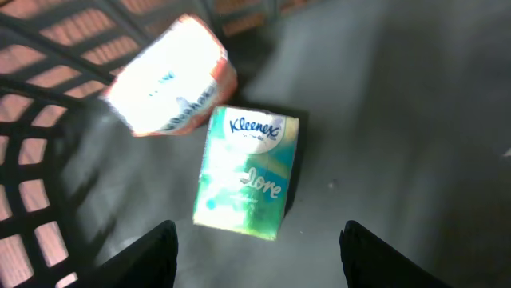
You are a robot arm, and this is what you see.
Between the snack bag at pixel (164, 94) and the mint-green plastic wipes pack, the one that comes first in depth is the snack bag.
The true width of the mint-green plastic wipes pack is 2 inches.
